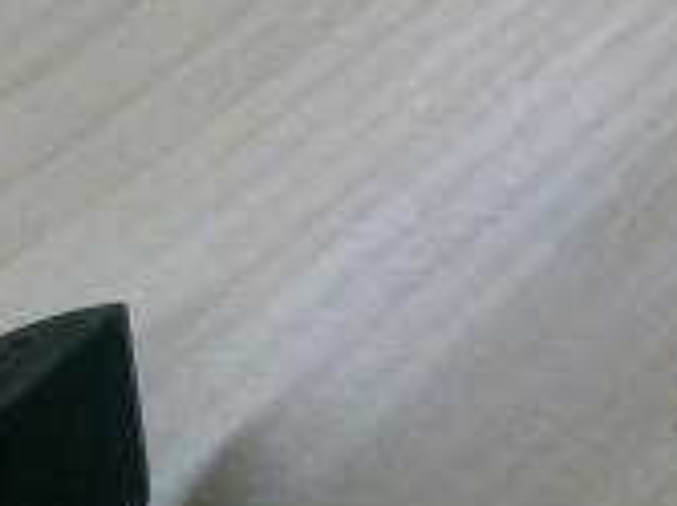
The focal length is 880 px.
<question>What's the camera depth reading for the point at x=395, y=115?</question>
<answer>12.5 cm</answer>
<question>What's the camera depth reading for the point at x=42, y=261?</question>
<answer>12.4 cm</answer>
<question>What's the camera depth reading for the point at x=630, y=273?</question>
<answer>10.7 cm</answer>
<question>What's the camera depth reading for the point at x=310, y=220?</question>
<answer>11.9 cm</answer>
